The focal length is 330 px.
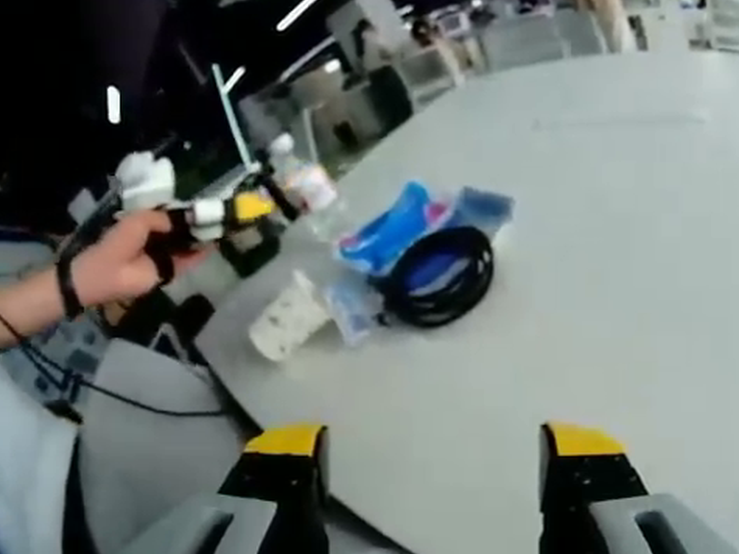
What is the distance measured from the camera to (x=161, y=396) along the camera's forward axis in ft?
1.107

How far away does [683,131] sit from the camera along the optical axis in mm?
251

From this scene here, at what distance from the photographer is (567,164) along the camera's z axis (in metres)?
0.335

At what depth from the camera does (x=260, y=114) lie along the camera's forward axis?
4.133m

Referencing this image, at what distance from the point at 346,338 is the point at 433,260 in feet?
0.363

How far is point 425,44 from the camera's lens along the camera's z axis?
88.14 inches

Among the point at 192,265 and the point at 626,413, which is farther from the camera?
the point at 192,265

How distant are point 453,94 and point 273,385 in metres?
0.959

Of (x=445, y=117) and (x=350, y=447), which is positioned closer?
(x=350, y=447)

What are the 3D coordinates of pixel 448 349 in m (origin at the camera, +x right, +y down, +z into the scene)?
(0.060, 0.056, 0.246)

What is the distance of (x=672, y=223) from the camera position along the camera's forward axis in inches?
7.54

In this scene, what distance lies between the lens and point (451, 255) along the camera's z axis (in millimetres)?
307

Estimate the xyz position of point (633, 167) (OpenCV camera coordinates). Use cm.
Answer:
(28.6, -12.6, 26.5)

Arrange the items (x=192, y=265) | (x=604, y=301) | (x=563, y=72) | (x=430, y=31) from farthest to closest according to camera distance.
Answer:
(x=430, y=31) → (x=563, y=72) → (x=192, y=265) → (x=604, y=301)

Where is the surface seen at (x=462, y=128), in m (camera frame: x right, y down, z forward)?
(0.180, -0.303, 0.603)

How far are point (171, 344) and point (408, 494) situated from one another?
149.4 cm

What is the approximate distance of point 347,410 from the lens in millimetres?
256

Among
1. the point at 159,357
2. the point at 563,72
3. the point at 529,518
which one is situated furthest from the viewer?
the point at 563,72

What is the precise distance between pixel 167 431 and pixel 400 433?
10.73 inches

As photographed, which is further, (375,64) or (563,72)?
(375,64)

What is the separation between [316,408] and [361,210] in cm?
34.4

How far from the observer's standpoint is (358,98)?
374.2cm

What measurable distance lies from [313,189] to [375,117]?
3839 mm
